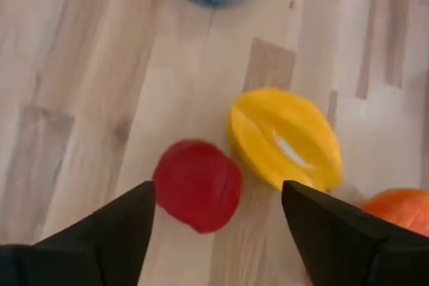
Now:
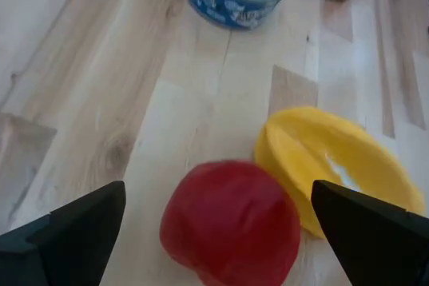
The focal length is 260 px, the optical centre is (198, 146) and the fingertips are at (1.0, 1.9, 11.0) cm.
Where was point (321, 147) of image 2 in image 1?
[271, 127]
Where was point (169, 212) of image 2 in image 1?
[153, 179]
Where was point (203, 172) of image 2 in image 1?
[177, 151]
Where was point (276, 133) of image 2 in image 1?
[236, 116]
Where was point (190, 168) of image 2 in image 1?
[169, 144]
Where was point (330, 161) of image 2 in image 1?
[276, 139]
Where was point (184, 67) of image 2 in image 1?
[169, 50]
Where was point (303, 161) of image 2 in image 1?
[255, 139]
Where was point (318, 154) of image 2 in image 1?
[267, 133]
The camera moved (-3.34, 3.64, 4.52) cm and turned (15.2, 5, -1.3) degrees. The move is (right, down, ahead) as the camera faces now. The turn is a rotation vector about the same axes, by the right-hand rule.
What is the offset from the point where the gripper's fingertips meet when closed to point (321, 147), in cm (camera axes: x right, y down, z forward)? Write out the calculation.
Same point in image 1: (271, 127)
Lens distortion: small
Corrected for the turn = (271, 127) rotated by (-15.2, -5, 1.3) degrees = (248, 198)
Shift in x = 248 - 321 = -73 px
Pixels from centre = 248 - 198 = 50 px
Depth = (focal length * move right - pixels from centre * move ahead) / shift = (260 * (-3.34) - 50 * 4.52) / (-73) = (-868.4 - 226) / (-73) = -1094.4 / (-73) = 15.0 cm
Right of the camera = (x - centre x) * depth / focal length = (321 - 198) * 15.0 / 260 = 7.1 cm
Down from the camera = (y - centre y) * depth / focal length = (147 - 146) * 15.0 / 260 = 0.1 cm
Offset = (right, down, depth) - fingertips = (7.1, 0.1, 15.0) - (1.0, 1.9, 11.0) = (6.1, -1.8, 4.0) cm
Is that point where the fingertips would close? no
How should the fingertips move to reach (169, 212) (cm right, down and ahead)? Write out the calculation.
Same point in image 1: (153, 179)
Lens distortion: small
Corrected for the turn = (153, 179) rotated by (-15.2, -5, 1.3) degrees = (123, 253)
Shift in x = 123 - 169 = -46 px
Pixels from centre = 123 - 198 = -75 px
Depth = (focal length * move right - pixels from centre * move ahead) / shift = (260 * (-3.34) - (-75) * 4.52) / (-46) = (-868.4 - (-339)) / (-46) = -529.4 / (-46) = 11.5 cm
Right of the camera = (x - centre x) * depth / focal length = (169 - 198) * 11.5 / 260 = -1.3 cm
Down from the camera = (y - centre y) * depth / focal length = (212 - 146) * 11.5 / 260 = 2.9 cm
Offset = (right, down, depth) - fingertips = (-1.3, 2.9, 11.5) - (1.0, 1.9, 11.0) = (-2.3, 1.0, 0.5) cm
Is that point where the fingertips would close? maybe
